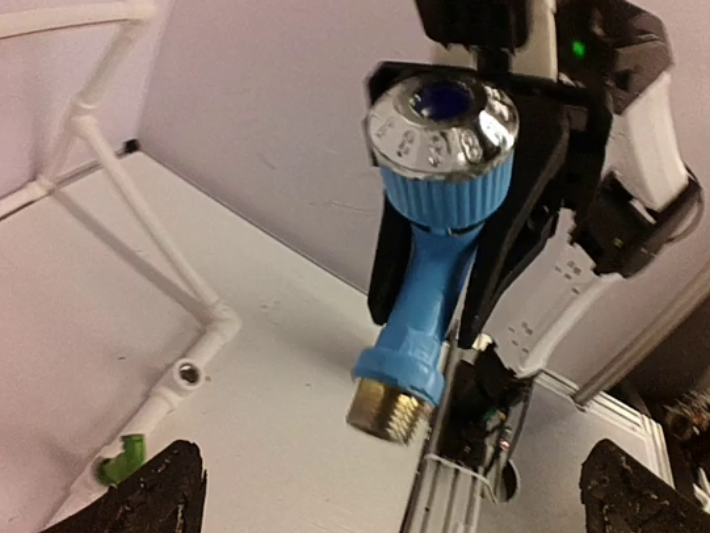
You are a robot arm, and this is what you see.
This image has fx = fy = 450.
The remaining forward travel before the fingers are even with the faucet at (435, 276) is 50 millimeters.
In the wrist camera view, aligning the jaws with the faucet at (435, 276) takes a move of 11 millimeters right and 23 millimeters up.
